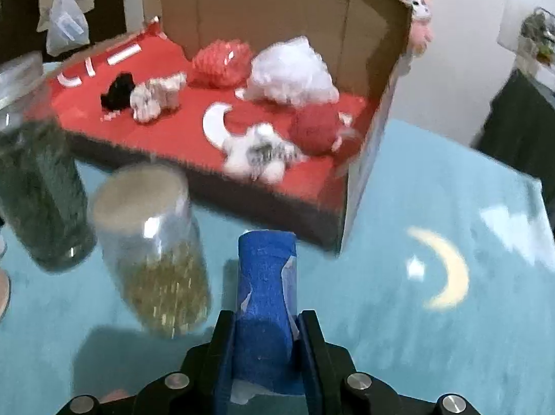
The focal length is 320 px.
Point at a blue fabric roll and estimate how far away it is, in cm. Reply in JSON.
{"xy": [266, 296], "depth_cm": 11.8}
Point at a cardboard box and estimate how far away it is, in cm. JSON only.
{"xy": [357, 28], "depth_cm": 28.8}
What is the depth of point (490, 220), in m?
0.224
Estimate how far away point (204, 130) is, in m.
0.273
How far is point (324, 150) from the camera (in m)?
0.244
